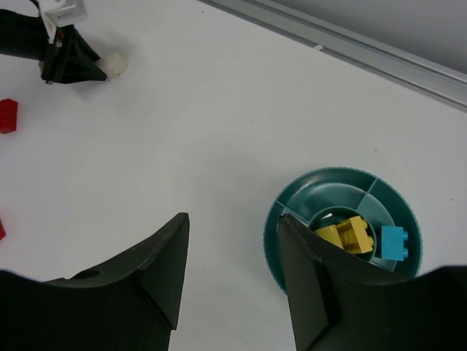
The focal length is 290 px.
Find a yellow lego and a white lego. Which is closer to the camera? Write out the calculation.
Yellow lego: at (346, 235), depth ≈ 27.1 cm
White lego: at (113, 65), depth ≈ 50.3 cm
Compare the depths: 27.1 < 50.3
Closer to the camera: yellow lego
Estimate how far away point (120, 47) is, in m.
0.536
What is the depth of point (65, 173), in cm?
50.8
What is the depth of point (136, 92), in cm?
50.3
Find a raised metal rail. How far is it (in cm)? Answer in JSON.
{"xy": [350, 40], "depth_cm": 43.4}
